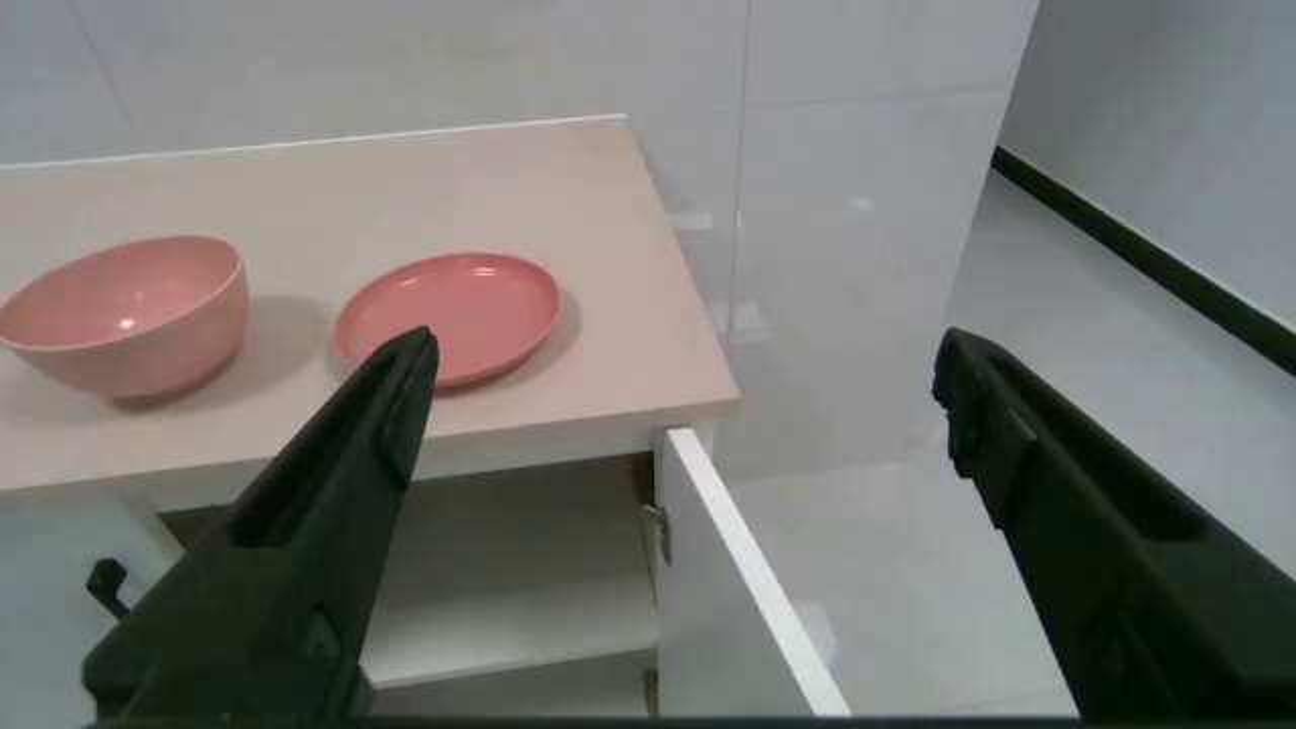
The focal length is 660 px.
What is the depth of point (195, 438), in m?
0.437
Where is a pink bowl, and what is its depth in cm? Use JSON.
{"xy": [124, 314], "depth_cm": 50.1}
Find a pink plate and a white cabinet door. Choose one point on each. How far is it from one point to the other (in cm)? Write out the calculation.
Pink plate: at (448, 316), depth ≈ 53.0 cm
White cabinet door: at (740, 588), depth ≈ 37.7 cm
Offset across the image ≈ 26.9 cm
Depth offset = 53.0 − 37.7 = 15.3 cm
Distance = √(offset across the image² + depth offset²) = √(26.9² + 15.3²) = 30.9 cm
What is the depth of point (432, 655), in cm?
69.2
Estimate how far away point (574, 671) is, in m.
0.928
